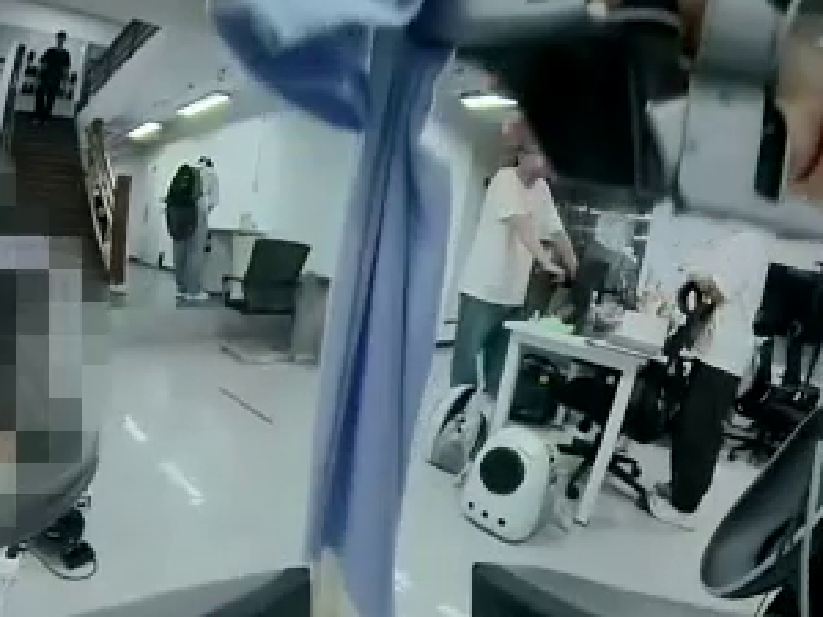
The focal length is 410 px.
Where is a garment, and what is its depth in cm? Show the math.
Location: (497, 270)
Opposite edges: (494, 301), (534, 182)
Size in pixels = √((534 - 494)² + (301 - 182)²) = 126 px
Real size ≈ 70.8 cm
Depth = focal length × real size / size in pixels = 410 × 70.8 / 126 = 230.4 cm
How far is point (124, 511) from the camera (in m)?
1.24
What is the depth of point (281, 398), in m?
2.55
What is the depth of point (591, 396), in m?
1.98
